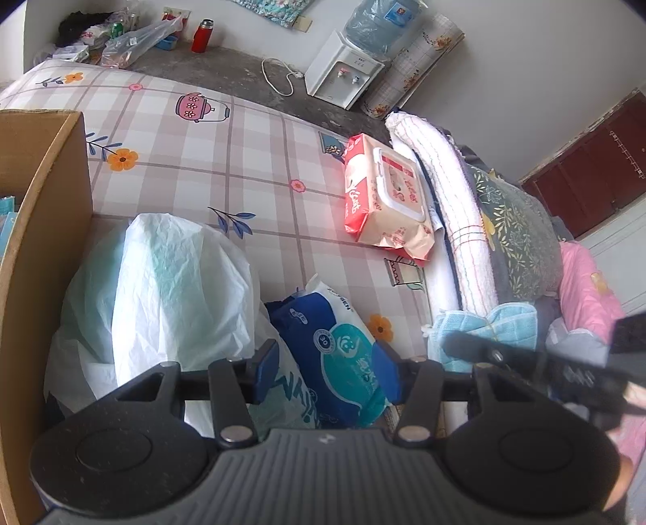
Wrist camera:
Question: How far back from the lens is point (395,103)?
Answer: 152.9 cm

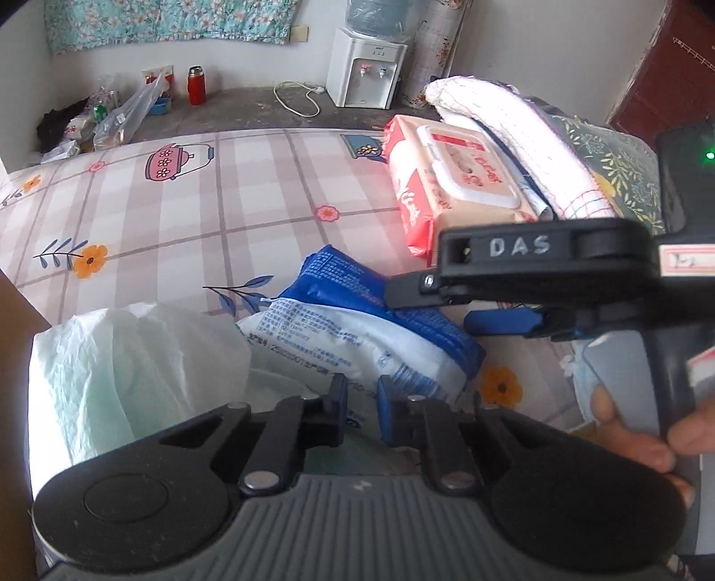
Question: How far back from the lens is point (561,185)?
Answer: 26.8 cm

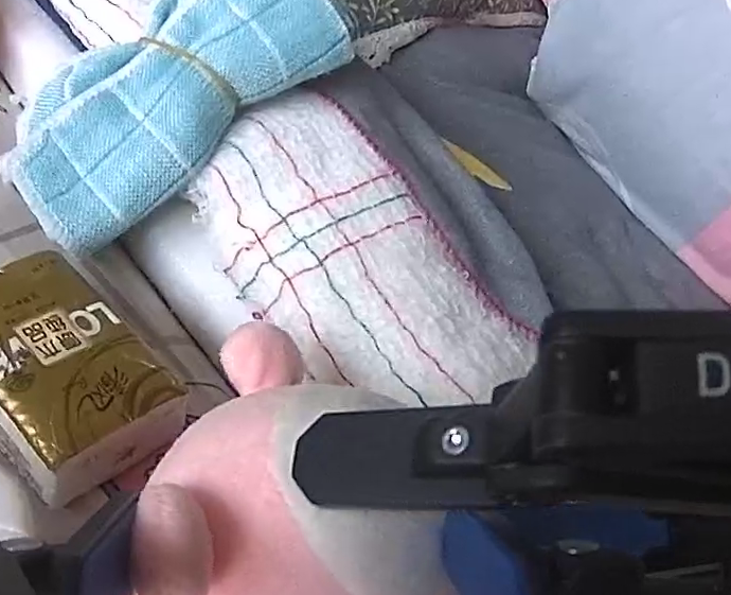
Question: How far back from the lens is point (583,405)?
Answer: 10.9 cm

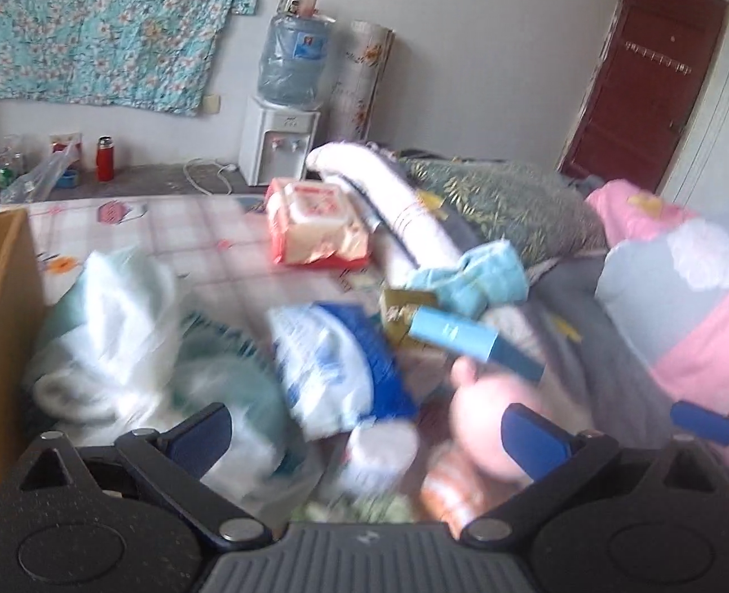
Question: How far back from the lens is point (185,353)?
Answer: 26.0 cm

